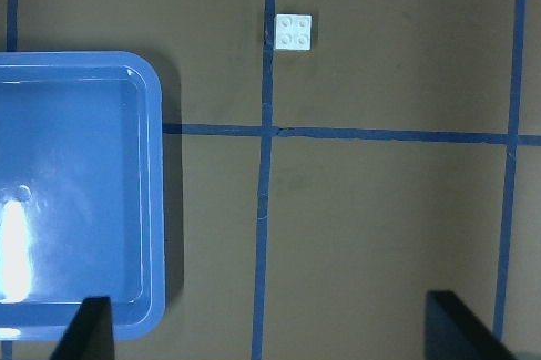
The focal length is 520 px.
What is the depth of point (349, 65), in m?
0.497
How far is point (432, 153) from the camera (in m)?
0.502
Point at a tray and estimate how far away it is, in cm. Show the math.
Position in the image: (4, 187)
Opposite edges: (25, 52), (25, 340)
Apparent size = 340 - 52 = 288 px
Actual size ≈ 26.7 cm
Depth = focal length × actual size / apparent size = 520 × 26.7 / 288 = 48.2 cm
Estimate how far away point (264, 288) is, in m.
0.508
